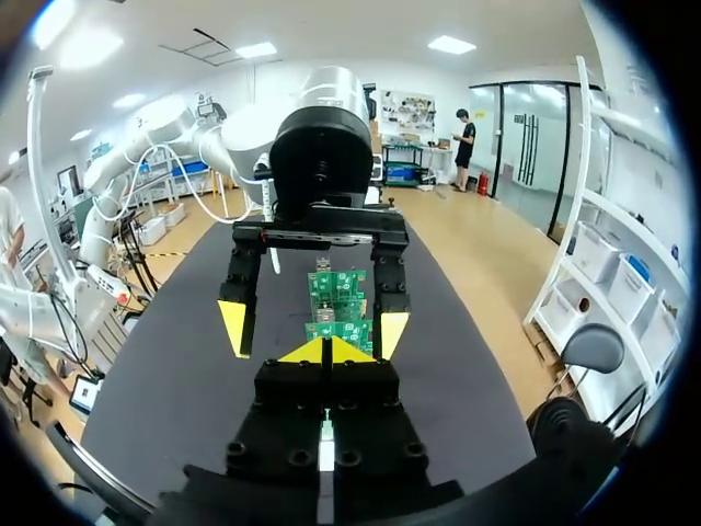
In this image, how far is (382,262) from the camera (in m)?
0.17

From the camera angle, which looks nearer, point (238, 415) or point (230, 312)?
point (230, 312)

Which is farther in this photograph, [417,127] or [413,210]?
[417,127]

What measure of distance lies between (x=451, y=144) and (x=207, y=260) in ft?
15.08

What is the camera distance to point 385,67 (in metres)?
2.94

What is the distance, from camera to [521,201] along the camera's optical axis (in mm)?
2925

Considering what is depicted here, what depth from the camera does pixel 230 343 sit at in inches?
13.21

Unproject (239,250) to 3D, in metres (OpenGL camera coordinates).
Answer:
(-0.073, 0.004, -0.163)

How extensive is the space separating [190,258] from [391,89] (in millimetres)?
4138

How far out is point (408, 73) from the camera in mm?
3011

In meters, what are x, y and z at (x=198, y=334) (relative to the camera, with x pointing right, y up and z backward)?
(-0.246, -0.141, -0.345)

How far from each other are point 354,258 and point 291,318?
22.5cm

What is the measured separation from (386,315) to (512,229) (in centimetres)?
317.3

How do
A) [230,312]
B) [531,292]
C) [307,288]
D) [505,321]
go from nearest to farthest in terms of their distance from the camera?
[230,312], [307,288], [505,321], [531,292]

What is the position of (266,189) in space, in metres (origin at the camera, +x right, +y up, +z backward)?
(-0.090, 0.087, -0.281)

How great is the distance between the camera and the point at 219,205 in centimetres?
318.4

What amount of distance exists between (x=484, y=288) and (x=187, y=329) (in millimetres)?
1801

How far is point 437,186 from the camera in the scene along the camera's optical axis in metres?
3.78

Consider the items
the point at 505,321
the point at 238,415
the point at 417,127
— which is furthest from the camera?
the point at 417,127

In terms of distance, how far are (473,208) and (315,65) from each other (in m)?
3.42

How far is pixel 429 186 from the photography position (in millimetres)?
3623

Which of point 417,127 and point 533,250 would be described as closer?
point 533,250

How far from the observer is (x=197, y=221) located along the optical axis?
273.8cm
